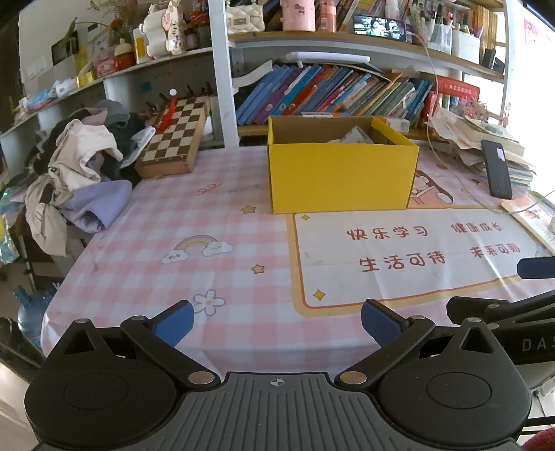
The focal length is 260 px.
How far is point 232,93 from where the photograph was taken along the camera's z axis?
612 millimetres

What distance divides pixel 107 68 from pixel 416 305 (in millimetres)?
1005

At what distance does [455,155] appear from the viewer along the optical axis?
64.8 centimetres

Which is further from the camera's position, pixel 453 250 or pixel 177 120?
pixel 177 120

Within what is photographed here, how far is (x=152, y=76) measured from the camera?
0.786 meters

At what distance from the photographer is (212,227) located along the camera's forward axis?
0.401 meters

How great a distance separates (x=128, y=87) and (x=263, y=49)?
515mm

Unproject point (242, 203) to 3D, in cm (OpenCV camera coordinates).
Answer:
(-6.4, -6.3, 45.1)

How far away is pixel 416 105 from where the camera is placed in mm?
680

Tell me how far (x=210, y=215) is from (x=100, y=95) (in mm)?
954

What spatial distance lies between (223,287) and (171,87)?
2.950 ft

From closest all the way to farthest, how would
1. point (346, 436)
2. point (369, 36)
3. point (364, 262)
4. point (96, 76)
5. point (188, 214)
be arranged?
point (346, 436) → point (364, 262) → point (188, 214) → point (369, 36) → point (96, 76)

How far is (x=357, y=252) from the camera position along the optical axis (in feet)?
1.113

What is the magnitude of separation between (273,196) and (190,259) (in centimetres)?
15.7

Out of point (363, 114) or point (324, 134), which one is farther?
point (363, 114)

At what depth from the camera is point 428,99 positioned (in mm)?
659

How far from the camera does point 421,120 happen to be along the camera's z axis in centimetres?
70.9

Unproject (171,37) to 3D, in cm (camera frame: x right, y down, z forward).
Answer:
(-27.2, -51.5, 46.6)

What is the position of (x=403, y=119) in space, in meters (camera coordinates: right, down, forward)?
(0.403, -0.386, 0.696)

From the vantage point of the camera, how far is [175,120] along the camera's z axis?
2.009 ft

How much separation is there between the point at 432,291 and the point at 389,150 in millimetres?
213

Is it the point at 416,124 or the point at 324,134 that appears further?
the point at 416,124

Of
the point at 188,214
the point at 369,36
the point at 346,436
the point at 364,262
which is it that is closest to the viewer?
the point at 346,436
